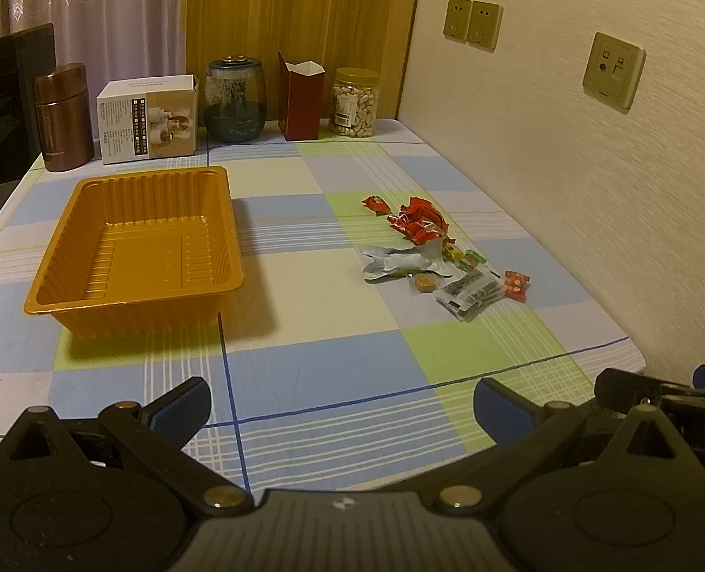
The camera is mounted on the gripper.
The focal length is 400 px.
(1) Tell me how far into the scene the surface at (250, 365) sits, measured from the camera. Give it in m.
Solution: 0.355 m
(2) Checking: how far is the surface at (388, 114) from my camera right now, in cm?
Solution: 95.1 cm
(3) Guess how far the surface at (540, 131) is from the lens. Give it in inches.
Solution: 21.3 in
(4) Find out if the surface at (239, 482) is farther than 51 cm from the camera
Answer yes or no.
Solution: no
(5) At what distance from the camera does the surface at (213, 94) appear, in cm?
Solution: 67.7 cm
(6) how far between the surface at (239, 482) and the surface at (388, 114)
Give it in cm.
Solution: 91.2 cm
